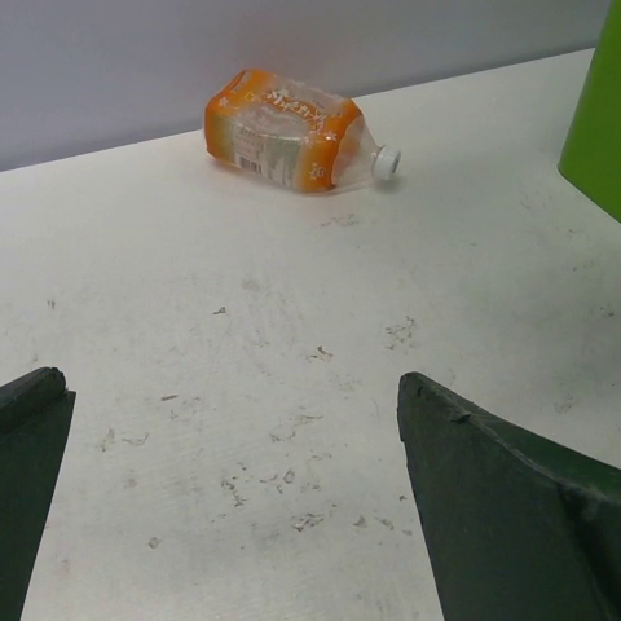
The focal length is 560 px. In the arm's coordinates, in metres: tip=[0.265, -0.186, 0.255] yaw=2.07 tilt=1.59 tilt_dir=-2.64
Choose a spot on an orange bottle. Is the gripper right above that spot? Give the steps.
Orange bottle: pixel (285, 130)
Going straight down, the gripper lands at: (265, 609)
Offset right in the picture ≈ 0.024 m
Offset up in the picture ≈ 0.403 m
Picture right, in the arm's axes = (cos(yaw), sin(yaw)) = (cos(2.07), sin(2.07)) = (-0.479, 0.878)
Picture up, in the arm's axes = (-sin(yaw), cos(yaw)) = (-0.878, -0.479)
Move = offset right × picture right + offset up × picture up = 0.024 × (-0.479, 0.878) + 0.403 × (-0.878, -0.479) = (-0.365, -0.172) m
Target = tip + move = (0.265, -0.186) + (-0.365, -0.172) = (-0.100, -0.358) m
Length of the move = √((-0.365)² + (-0.172)²) = 0.403 m
Lined up (within 0.02 m)? 0.403 ≥ 0.02, so no
